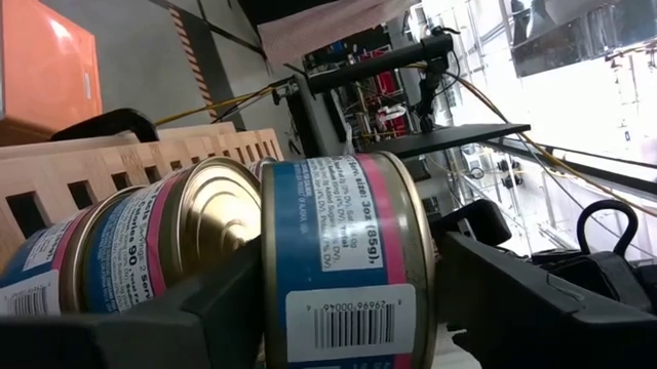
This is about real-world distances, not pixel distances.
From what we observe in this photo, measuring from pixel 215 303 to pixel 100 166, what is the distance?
0.16 m

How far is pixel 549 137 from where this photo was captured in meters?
3.20

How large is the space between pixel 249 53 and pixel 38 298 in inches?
141.90

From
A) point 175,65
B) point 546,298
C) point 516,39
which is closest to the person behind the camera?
point 546,298

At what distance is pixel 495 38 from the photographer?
12.157ft

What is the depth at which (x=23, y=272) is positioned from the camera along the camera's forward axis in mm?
124

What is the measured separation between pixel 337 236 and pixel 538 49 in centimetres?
386.6

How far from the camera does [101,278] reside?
0.367ft

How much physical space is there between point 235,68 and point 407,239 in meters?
3.16

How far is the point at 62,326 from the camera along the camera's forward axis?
3.5cm

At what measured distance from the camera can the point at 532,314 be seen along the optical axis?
0.216ft

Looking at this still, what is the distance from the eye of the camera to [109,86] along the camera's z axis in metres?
1.51

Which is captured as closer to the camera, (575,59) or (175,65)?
(175,65)

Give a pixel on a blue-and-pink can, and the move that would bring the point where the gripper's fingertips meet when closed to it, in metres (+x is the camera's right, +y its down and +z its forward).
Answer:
(339,246), offset (-0.008, -0.004, -0.026)

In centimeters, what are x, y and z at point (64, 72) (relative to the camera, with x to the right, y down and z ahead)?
(-83.1, -36.0, 102.2)

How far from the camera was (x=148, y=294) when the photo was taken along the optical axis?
0.352 feet

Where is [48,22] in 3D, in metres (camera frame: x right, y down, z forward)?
(-0.870, -0.511, 1.014)

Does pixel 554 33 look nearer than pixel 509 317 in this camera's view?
No
